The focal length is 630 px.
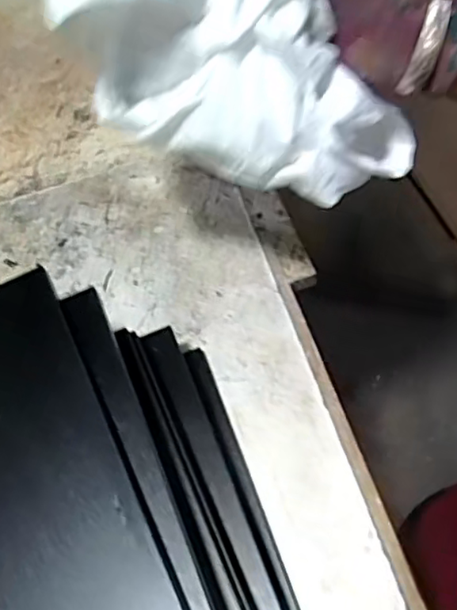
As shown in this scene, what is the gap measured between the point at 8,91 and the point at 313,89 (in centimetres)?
48.8

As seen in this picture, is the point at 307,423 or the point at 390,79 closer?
the point at 390,79

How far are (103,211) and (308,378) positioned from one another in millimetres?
247

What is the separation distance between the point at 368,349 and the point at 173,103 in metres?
1.17

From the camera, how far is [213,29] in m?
0.32

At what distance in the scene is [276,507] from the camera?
43.3cm

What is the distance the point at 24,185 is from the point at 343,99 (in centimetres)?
38.3

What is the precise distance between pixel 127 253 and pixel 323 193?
0.746 feet

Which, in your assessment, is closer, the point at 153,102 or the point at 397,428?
the point at 153,102

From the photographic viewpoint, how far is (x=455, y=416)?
1378mm

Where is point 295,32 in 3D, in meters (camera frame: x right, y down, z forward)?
(0.036, -0.141, 0.331)

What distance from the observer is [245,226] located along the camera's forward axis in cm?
55.4

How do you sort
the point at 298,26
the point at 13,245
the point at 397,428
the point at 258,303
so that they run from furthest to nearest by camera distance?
the point at 397,428
the point at 13,245
the point at 258,303
the point at 298,26

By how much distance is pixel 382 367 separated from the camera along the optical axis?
143.0 cm

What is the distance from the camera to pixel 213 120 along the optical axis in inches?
13.54

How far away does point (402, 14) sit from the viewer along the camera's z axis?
31.7 centimetres

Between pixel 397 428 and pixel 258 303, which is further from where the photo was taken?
pixel 397 428

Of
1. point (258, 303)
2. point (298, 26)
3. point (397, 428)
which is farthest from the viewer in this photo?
point (397, 428)

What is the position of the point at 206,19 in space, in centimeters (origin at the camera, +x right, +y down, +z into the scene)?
(-1.1, -14.3, 32.0)

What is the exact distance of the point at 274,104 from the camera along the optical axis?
33.8cm

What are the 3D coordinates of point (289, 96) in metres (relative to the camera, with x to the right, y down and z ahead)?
(0.033, -0.111, 0.338)

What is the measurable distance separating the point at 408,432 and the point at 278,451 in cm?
99.7

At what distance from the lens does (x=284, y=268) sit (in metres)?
0.54
